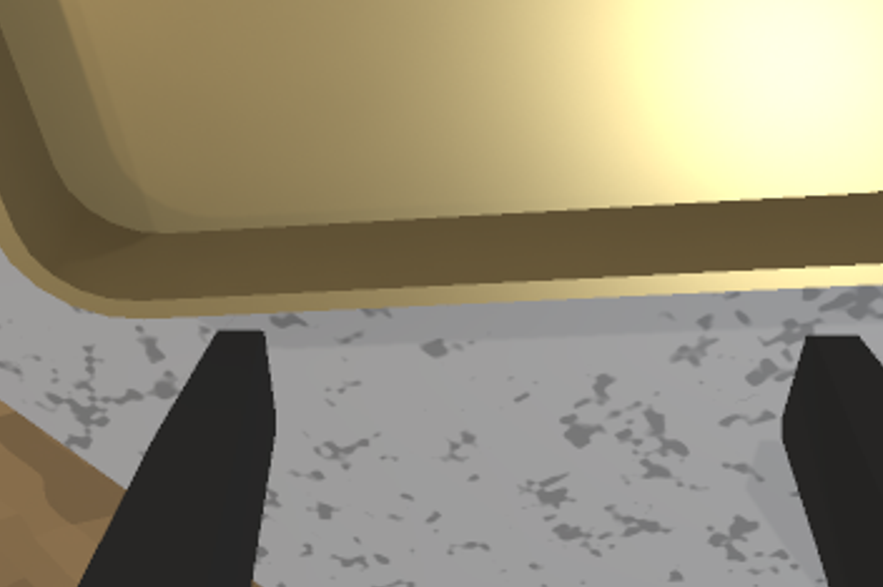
does the spot at (114,154) fall within 20 cm of gripper tips
Yes

If the gripper moves 20 cm in the direction it points, is it still short of the spot at (329,189), or not?
No

How far sideways must you move the gripper to be aligned with the spot at (329,189) in centimetres?
Left: 3 cm

